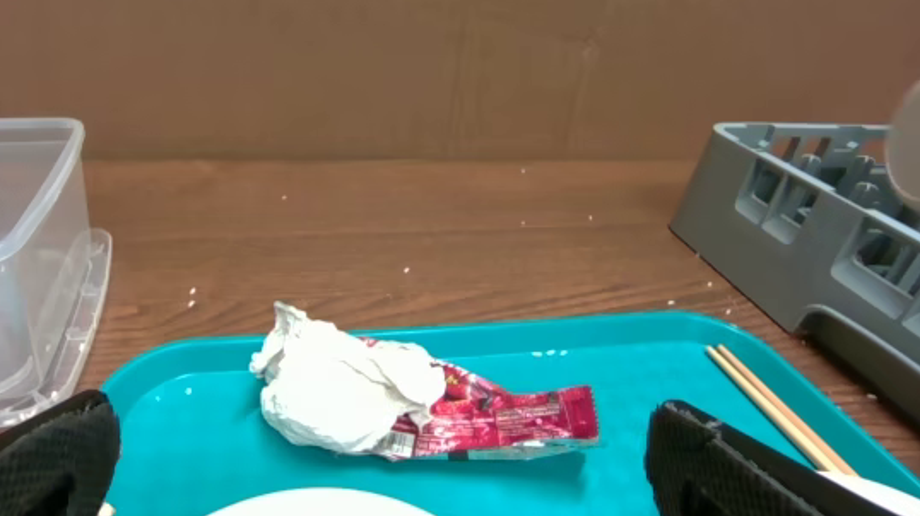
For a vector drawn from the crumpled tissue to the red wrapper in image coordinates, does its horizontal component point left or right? right
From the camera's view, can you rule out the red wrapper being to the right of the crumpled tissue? no
